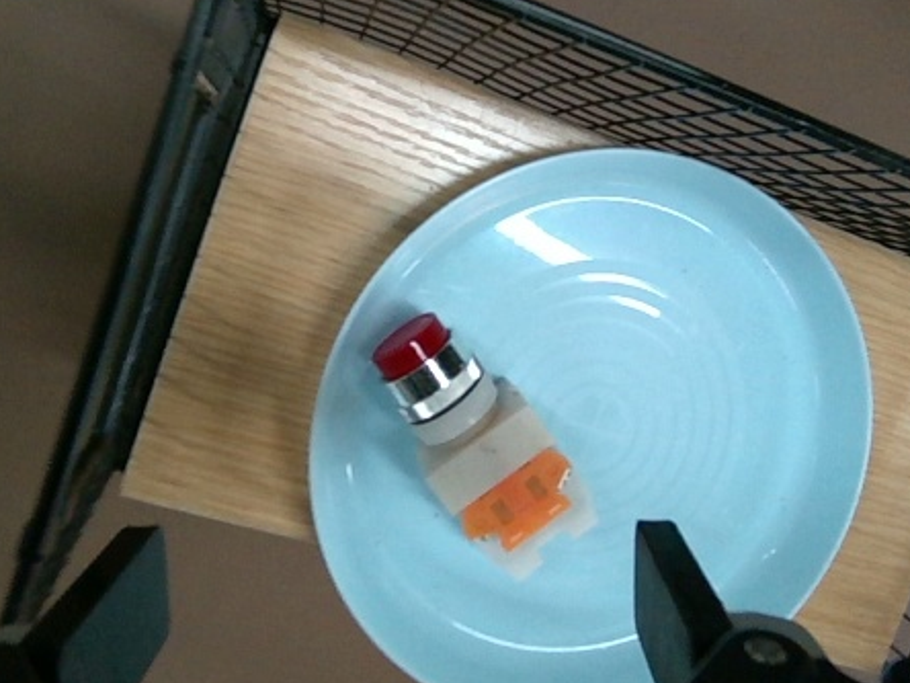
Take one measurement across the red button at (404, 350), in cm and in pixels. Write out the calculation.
Actual size ≈ 2.1 cm
Edges: (380, 368), (442, 323)
Size in the image = √((442 - 380)² + (368 - 323)²) = 77 px
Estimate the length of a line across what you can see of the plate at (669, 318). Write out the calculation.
Actual size ≈ 18.4 cm
Edges: (337, 585), (835, 275)
Size in the image = √((835 - 337)² + (585 - 275)²) = 587 px
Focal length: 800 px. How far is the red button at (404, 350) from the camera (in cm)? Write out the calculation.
Depth = focal length · actual size / size in the image = 800 · 2.1 / 77 = 21.8 cm
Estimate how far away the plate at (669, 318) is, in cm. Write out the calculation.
Depth = focal length · actual size / size in the image = 800 · 18.4 / 587 = 25.1 cm
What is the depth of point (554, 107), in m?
0.250
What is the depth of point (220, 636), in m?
0.415
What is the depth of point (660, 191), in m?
0.249
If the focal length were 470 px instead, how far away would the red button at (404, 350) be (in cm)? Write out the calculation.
Depth = focal length · actual size / size in the image = 470 · 2.1 / 77 = 12.8 cm
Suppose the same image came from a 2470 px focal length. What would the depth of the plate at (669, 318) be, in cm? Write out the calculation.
Depth = focal length · actual size / size in the image = 2470 · 18.4 / 587 = 77.4 cm
